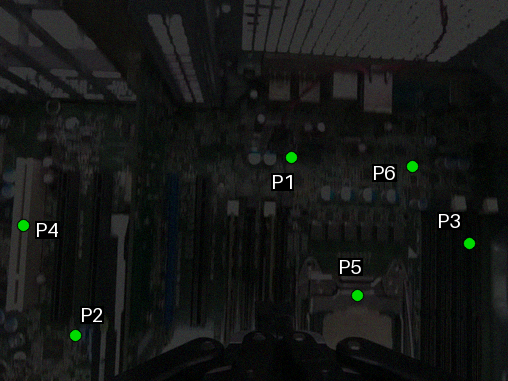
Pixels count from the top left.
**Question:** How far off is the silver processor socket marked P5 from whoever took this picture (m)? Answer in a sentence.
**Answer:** The camera is 0.193 meters from the silver processor socket marked P5.

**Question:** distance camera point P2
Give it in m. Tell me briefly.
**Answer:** Roughly 0.189 meters.

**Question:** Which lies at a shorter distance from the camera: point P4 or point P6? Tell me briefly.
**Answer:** Going with point P4.

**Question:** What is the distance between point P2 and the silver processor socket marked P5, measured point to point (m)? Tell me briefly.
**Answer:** approx 0.174 meters

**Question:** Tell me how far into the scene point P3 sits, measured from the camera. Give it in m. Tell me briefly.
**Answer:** Roughly 0.200 meters from the viewpoint.

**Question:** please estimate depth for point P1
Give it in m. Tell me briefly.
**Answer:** Maybe 0.201 meters.

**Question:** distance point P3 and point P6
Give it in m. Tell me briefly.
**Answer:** About 0.061 meters apart.

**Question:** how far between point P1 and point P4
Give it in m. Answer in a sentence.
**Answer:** My estimate is 0.163 meters.

